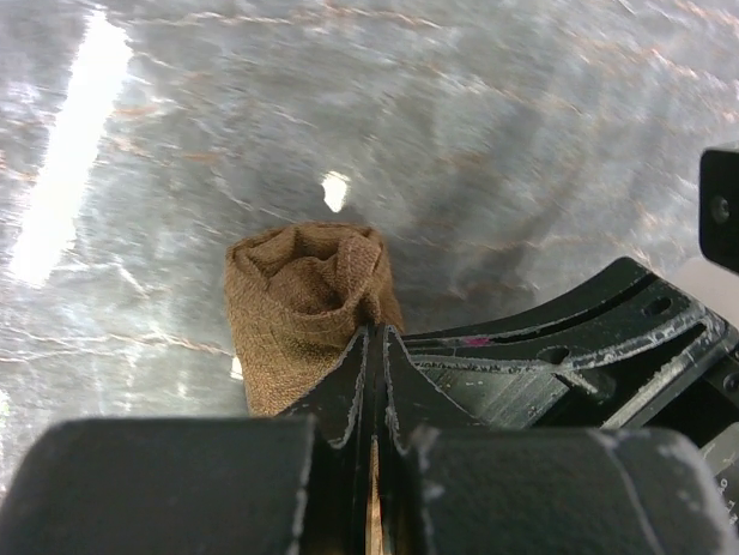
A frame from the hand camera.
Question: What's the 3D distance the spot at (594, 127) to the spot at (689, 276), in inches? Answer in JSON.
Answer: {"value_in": 4.8}

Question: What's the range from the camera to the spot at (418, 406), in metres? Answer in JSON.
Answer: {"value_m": 0.086}

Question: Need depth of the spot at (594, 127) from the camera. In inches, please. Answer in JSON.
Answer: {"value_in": 7.4}

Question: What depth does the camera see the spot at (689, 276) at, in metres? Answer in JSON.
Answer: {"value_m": 0.251}

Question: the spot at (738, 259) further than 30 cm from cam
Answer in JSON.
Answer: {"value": false}

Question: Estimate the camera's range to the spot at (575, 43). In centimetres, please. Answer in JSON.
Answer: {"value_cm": 16.9}

